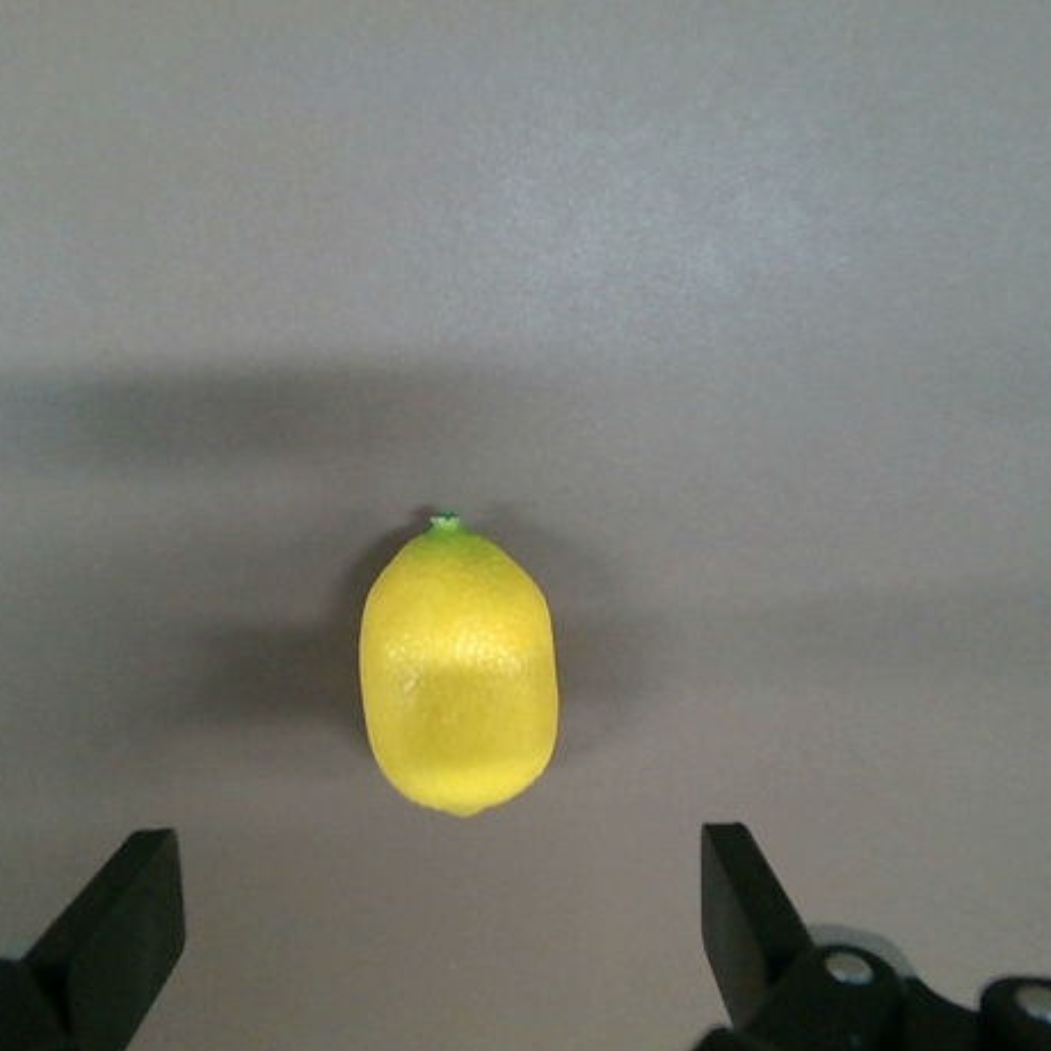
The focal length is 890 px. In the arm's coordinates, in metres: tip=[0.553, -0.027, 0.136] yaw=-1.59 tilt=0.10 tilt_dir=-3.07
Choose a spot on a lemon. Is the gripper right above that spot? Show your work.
Lemon: pixel (458, 654)
Where the gripper would land: (455, 679)
Gap right in the image ≈ 0.001 m
Gap up in the image ≈ 0.006 m
Image right, in the arm's axes = (cos(yaw), sin(yaw)) = (cos(-1.59), sin(-1.59)) = (-0.019, -1.000)
Image up, in the arm's axes = (-sin(yaw), cos(yaw)) = (1.000, -0.019)
Move = gap right × image right + gap up × image up = 0.001 × (-0.019, -1.000) + 0.006 × (1.000, -0.019) = (0.006, -0.001) m
Target = tip + move = (0.553, -0.027) + (0.006, -0.001) = (0.559, -0.028) m
Distance to move = √(0.006² + (-0.001)²) = 0.006 m
Lined up (within 0.02 m)? 0.006 < 0.02, so yes
